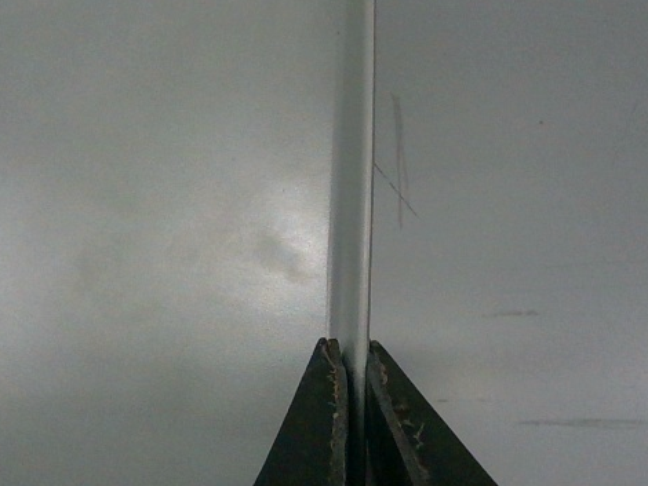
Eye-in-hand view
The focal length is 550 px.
<question>From this vantage point, how far off is the tray located at (119, 238) (inches)?</question>
<answer>Approximately 4.8 inches.</answer>
<question>Compute the depth of the surface at (385, 431) in camera coordinates. Answer in inches.</question>
<answer>Somewhere near 3.1 inches.</answer>
<question>Tell which is farther away: the surface at (218, 459) or the surface at (437, 432).</question>
<answer>The farther one is the surface at (218, 459).</answer>
<question>In the actual world, the surface at (218, 459) is how far from the tray located at (119, 238) (inches)?</question>
<answer>Around 2.1 inches, point to point.</answer>
